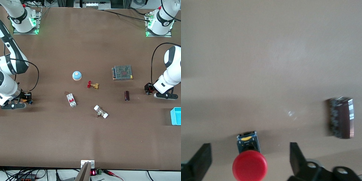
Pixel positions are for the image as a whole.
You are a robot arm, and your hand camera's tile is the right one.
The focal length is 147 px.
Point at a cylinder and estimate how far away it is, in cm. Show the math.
Pixel: (341, 117)
Opposite edges: (341, 97), (343, 138)
Apparent size = √((343 - 341)² + (138 - 97)²) = 41 px
Real size ≈ 6.5 cm
Distance = focal length · real size / apparent size = 147 · 6.5 / 41 = 23.3 cm
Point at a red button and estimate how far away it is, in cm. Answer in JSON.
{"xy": [249, 165], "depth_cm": 15.5}
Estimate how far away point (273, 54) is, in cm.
22.5
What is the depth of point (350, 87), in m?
0.24
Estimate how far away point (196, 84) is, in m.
0.21
